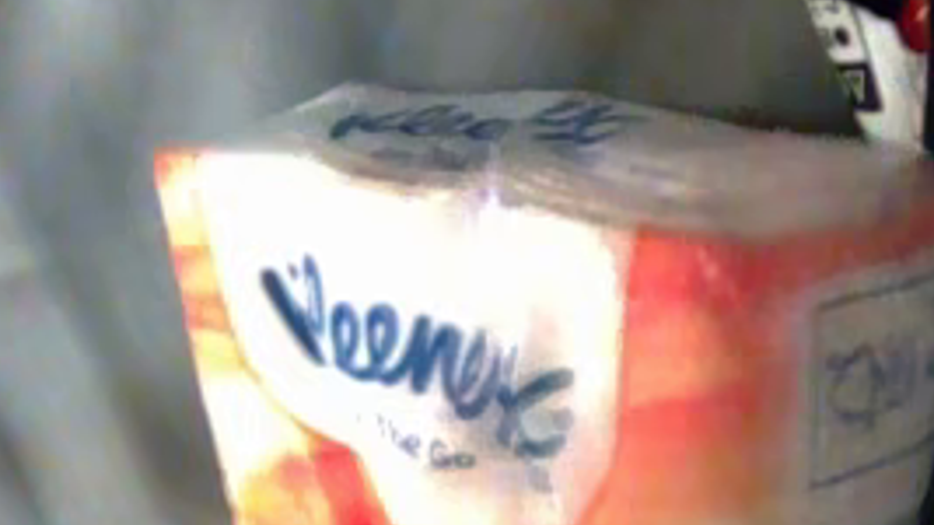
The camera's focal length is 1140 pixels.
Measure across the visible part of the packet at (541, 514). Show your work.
Physical span ≈ 4.9 cm
Endpoints: (236, 514), (914, 514)
Span in pixels = 914 − 236 = 678 px
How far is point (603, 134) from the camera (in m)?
0.077
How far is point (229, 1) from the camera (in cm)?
10.0
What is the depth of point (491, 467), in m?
0.068
